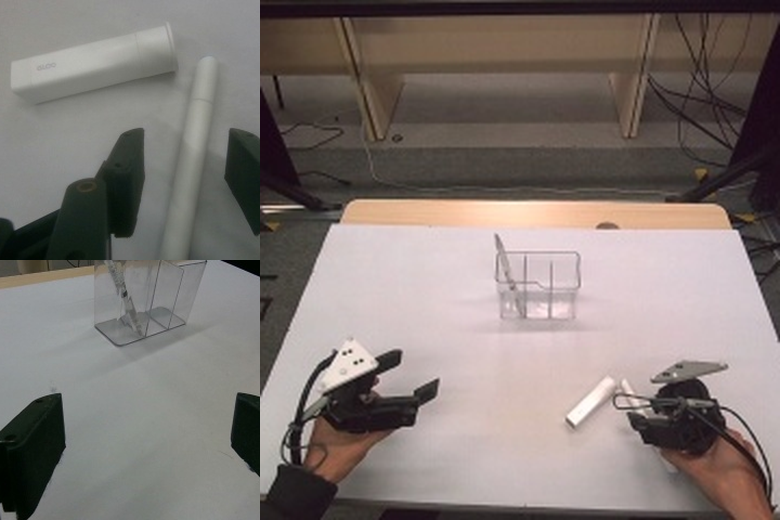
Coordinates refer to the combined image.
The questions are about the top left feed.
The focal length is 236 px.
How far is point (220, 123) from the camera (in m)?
0.129
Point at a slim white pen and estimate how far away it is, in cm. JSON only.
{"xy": [195, 146], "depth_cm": 12.0}
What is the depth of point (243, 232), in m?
0.112
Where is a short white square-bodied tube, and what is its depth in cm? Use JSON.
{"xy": [92, 61], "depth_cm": 12.1}
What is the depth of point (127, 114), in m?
0.135
